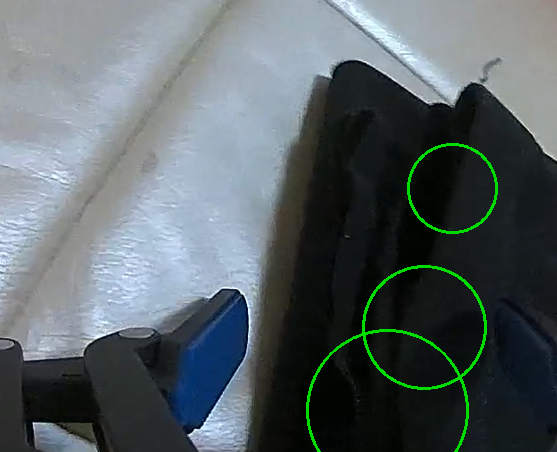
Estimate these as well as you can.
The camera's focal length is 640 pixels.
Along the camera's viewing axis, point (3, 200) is 14cm out.
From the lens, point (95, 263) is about 15cm away.
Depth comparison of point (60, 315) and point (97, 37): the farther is point (97, 37).
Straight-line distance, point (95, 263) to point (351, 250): 7cm.
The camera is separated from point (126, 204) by 16cm.
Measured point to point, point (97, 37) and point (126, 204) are 5cm apart.
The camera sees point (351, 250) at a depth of 17cm.
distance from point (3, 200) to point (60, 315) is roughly 3cm
